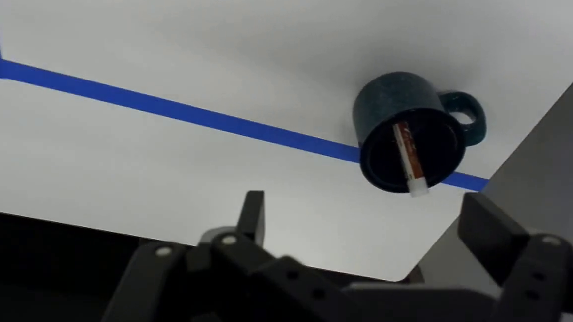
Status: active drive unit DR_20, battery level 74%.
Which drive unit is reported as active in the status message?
The active drive unit is DR_20.
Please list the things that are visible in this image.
A dark mug, a small brown and white stick-like item, a white surface with a blue stripe, and a black gripper are visible.
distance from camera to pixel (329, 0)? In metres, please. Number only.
0.350
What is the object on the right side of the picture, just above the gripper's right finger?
A dark blue-green mug
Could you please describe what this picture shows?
The picture shows a black gripper over a white surface marked with a blue line, where a dark mug lies on its side with a brown and white stick-like item at its opening.
